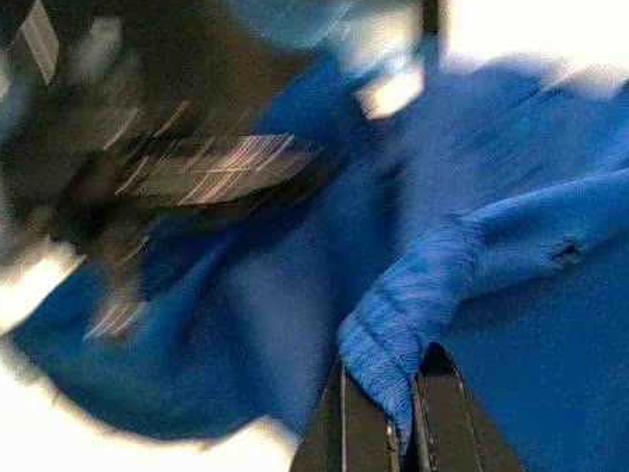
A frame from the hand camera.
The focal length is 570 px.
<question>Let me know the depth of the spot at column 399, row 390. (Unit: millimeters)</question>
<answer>77 mm</answer>
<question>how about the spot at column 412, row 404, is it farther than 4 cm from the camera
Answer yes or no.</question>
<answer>Yes</answer>
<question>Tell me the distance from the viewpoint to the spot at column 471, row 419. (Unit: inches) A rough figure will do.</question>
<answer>3 in</answer>
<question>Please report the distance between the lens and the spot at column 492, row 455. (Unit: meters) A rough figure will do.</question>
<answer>0.07 m</answer>
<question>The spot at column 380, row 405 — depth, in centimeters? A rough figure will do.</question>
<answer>8 cm</answer>
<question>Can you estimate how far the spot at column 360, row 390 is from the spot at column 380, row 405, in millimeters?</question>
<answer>3 mm</answer>
